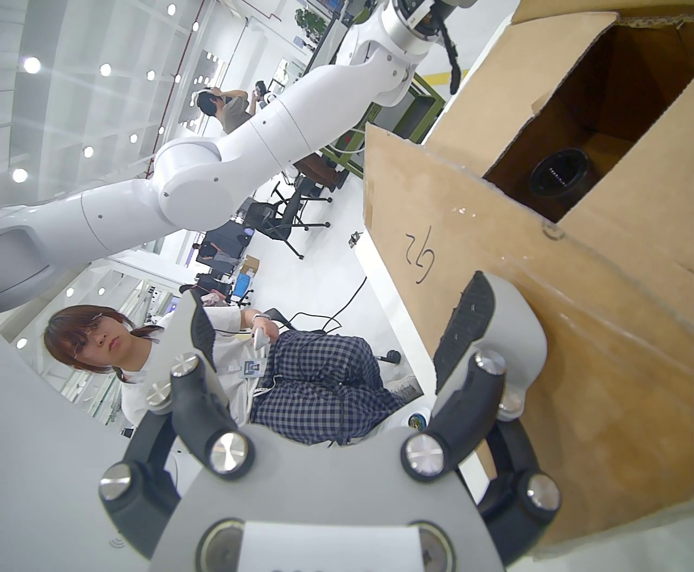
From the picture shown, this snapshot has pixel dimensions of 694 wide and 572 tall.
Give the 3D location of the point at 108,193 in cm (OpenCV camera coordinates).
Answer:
(-30.4, -10.9, 32.5)

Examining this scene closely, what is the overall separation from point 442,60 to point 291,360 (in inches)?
86.80

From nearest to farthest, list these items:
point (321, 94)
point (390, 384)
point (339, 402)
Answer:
point (321, 94) → point (339, 402) → point (390, 384)

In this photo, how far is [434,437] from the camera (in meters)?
0.06

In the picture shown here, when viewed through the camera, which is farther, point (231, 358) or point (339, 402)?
point (231, 358)

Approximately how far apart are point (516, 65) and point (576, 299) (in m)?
0.22

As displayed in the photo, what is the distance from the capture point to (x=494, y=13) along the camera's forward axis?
4.738ft

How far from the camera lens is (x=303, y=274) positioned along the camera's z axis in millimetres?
2675

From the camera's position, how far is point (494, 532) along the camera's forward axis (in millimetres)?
53

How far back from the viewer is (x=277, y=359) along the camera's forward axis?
89.5 cm

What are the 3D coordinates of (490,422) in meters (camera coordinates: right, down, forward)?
(0.039, 0.038, 0.064)

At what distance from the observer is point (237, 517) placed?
0.05 m

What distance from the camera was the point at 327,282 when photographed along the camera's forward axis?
2153mm

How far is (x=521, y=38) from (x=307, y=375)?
0.88 m

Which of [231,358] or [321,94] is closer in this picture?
[321,94]

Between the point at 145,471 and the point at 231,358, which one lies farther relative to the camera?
the point at 231,358

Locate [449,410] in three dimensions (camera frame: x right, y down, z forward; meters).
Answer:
(0.029, 0.036, 0.067)

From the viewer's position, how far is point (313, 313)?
7.085 ft

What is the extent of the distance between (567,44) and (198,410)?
28.7 cm

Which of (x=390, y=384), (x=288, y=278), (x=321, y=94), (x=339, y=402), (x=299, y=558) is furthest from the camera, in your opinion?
(x=288, y=278)

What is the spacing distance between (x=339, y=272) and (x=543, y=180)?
1837 millimetres

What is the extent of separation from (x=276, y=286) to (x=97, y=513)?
317.1 cm

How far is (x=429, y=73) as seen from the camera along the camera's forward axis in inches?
71.95
